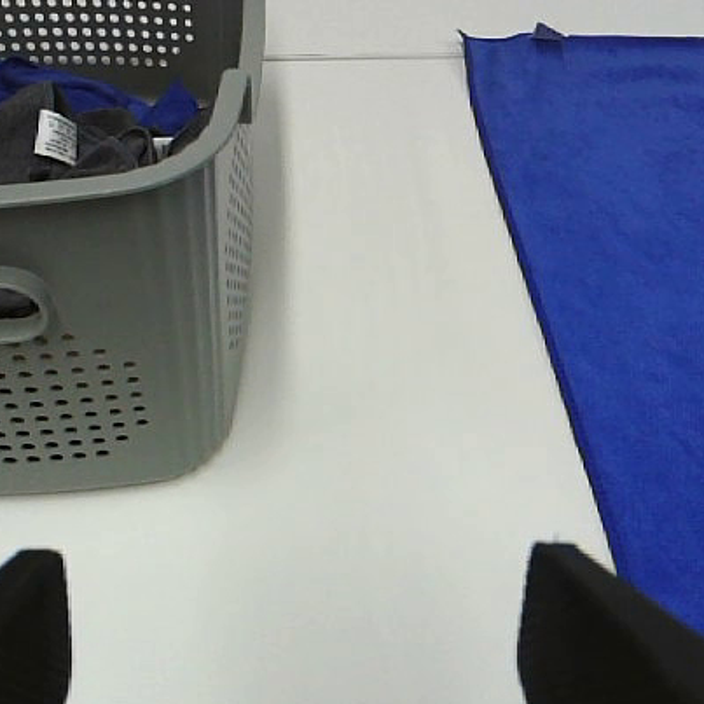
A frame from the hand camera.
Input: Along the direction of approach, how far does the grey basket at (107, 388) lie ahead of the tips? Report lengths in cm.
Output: 23.2
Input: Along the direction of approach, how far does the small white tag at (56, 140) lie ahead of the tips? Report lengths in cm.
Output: 41.6
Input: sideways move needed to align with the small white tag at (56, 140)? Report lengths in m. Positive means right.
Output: -0.130
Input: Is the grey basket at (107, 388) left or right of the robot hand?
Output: left
